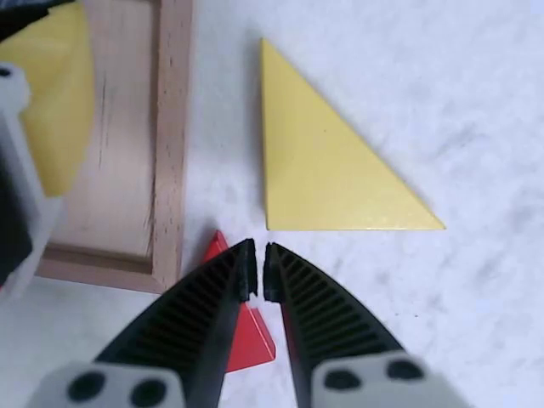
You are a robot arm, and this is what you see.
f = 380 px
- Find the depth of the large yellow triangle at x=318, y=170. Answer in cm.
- The large yellow triangle at x=318, y=170 sits about 14 centimetres away.
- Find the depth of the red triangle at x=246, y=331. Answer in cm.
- The red triangle at x=246, y=331 sits about 17 centimetres away.
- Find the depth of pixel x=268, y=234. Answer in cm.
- Pixel x=268, y=234 sits about 16 centimetres away.
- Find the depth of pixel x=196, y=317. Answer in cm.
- Pixel x=196, y=317 sits about 9 centimetres away.
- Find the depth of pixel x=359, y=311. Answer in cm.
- Pixel x=359, y=311 sits about 10 centimetres away.
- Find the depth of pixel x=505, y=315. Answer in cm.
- Pixel x=505, y=315 sits about 17 centimetres away.
